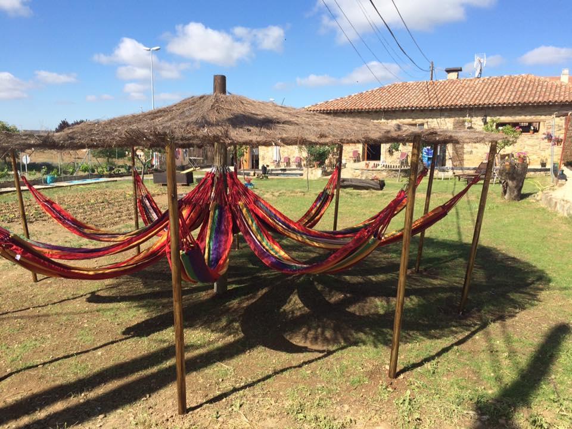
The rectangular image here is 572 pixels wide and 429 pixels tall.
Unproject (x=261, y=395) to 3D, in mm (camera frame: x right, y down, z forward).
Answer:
(-154, 1123, 2432)

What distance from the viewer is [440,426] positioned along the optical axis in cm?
218

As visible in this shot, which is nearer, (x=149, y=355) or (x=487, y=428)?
(x=487, y=428)

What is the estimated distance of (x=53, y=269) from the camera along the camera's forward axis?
263 cm

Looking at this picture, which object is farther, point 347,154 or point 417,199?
point 347,154

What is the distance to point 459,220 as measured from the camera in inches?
290

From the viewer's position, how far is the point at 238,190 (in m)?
3.57

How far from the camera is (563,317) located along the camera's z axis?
3.42 meters

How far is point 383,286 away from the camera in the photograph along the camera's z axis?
4047 millimetres

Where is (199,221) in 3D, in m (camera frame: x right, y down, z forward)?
(-0.81, 0.06, 3.68)

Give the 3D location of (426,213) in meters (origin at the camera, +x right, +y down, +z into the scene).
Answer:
(1.30, -0.01, 3.63)

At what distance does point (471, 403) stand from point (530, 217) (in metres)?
6.15

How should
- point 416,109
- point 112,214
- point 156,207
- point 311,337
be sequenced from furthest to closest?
point 416,109
point 112,214
point 156,207
point 311,337

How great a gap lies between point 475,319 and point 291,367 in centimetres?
177

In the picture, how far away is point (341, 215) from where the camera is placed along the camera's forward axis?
7848 millimetres

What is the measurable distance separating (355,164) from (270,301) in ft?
41.3

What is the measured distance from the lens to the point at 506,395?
2.41m

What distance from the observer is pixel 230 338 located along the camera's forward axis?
3.11 m

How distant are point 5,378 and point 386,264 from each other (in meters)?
3.82

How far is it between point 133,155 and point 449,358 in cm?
390

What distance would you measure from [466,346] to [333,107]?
15.3m

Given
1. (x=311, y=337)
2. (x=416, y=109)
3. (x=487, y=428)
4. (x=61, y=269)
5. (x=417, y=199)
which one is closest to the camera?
(x=487, y=428)

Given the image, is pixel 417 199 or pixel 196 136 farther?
pixel 417 199
